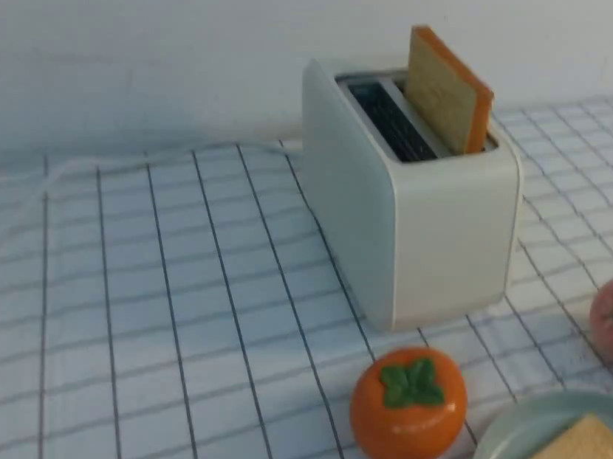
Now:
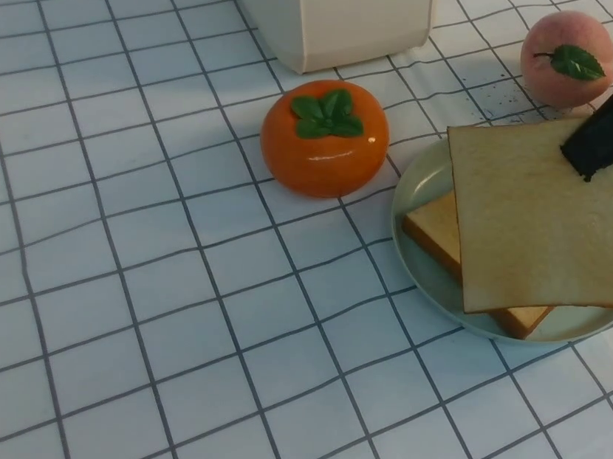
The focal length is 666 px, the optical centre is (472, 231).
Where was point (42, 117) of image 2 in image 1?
[155, 378]
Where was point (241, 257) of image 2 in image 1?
out of view
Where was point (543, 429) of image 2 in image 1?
out of view
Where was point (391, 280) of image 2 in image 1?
out of view
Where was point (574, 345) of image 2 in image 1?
out of view
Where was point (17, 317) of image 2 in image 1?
out of view
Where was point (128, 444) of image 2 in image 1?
out of view
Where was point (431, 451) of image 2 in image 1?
out of view
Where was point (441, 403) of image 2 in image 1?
out of view
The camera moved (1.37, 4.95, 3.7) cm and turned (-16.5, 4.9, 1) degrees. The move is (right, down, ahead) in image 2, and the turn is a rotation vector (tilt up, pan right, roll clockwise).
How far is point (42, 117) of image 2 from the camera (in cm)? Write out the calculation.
Match in image 1: (155, 378)
Lens distortion: small
With the camera's turn undone = (155, 378) rotated by (16.5, -4.9, -1) degrees = (91, 192)
Shift in y = 192 - 117 = 75 px
Pixels from centre = 192 - 231 = -39 px
Depth = (focal length · move down - pixels from centre · move ahead) / shift = (666 · 4.95 - (-39) · 3.7) / 75 = (3296.7 - (-144.3)) / 75 = 3441 / 75 = 45.9 cm
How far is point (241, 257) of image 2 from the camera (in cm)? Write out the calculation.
Match in image 1: out of view, so can't triangulate
Depth ≈ 43.5 cm
